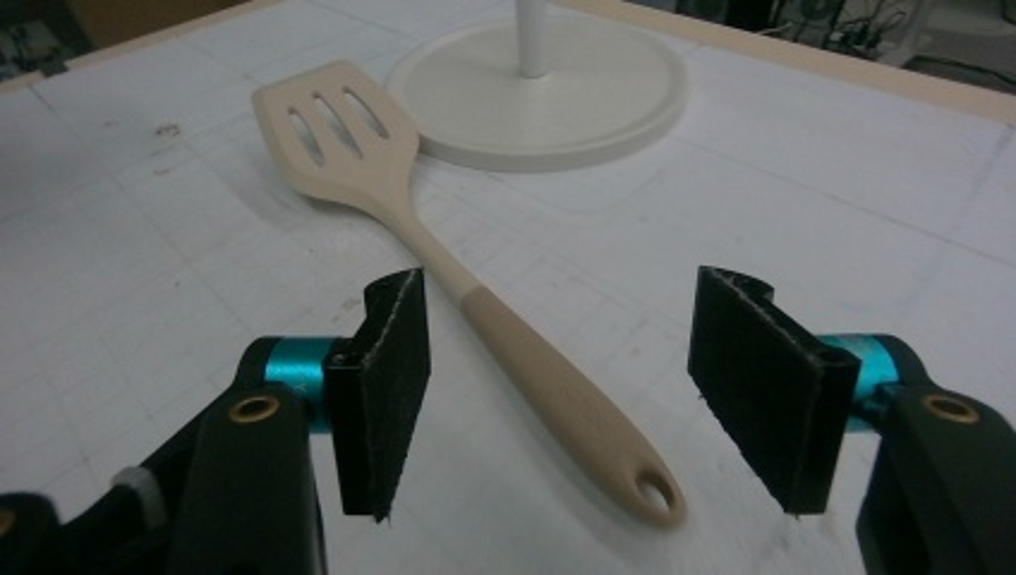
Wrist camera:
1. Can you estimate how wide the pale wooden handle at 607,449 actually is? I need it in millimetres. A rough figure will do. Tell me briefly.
Looks like 23 millimeters.
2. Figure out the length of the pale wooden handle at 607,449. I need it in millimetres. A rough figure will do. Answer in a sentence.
I'd say 117 millimeters.
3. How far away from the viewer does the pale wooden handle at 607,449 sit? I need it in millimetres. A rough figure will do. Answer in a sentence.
That's 168 millimeters.
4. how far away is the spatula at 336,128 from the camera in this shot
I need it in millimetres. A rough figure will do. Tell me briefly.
300 millimeters, roughly.
